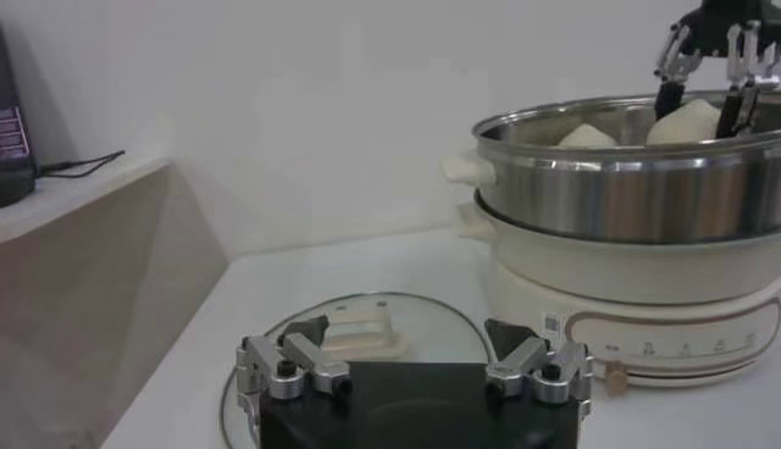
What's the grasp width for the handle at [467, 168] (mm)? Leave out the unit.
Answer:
47
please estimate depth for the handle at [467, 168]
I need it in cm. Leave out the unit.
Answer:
38.8
